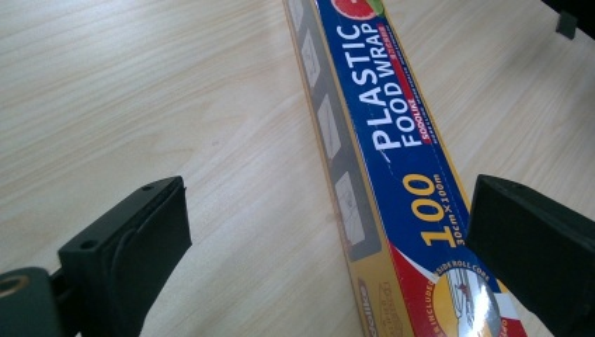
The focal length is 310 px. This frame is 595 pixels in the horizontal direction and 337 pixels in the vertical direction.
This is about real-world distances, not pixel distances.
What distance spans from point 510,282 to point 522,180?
0.634 feet

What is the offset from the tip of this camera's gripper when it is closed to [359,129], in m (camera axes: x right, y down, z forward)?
(0.021, -0.027, 0.039)

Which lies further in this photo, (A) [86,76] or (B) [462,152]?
(B) [462,152]

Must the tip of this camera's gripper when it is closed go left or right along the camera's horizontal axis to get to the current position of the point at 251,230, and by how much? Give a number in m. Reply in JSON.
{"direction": "left", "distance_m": 0.035}

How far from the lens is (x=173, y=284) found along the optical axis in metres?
0.15

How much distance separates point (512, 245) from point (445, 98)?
0.662ft

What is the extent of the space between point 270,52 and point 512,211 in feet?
0.65

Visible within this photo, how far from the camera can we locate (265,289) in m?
0.16

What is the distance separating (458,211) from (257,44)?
0.18 metres

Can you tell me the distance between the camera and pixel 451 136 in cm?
23.4

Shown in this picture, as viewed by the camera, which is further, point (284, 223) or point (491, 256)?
point (284, 223)

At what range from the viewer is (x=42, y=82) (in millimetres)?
182

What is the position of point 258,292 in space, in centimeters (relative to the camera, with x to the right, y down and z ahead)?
(-2.0, 6.5, 15.9)

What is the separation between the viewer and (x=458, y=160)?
0.23 meters

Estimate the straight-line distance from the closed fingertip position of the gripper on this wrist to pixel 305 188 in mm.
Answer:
77

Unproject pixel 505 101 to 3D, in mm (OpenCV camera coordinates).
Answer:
(182, -59, 264)

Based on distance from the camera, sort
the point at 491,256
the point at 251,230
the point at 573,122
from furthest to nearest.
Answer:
the point at 573,122 > the point at 251,230 > the point at 491,256

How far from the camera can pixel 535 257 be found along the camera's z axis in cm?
7.0

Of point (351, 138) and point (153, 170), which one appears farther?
point (153, 170)

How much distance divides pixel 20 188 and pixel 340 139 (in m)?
0.17

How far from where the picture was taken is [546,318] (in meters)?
0.07

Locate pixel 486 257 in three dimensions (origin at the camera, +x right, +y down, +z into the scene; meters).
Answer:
(0.053, 0.025, 0.085)

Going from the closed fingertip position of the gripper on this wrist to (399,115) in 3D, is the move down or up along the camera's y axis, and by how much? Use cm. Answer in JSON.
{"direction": "up", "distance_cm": 3.5}

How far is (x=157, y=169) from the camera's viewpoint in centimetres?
17.5

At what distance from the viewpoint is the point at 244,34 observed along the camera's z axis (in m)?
0.23

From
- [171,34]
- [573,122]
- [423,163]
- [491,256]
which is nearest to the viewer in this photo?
[491,256]

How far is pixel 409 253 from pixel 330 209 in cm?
6.5
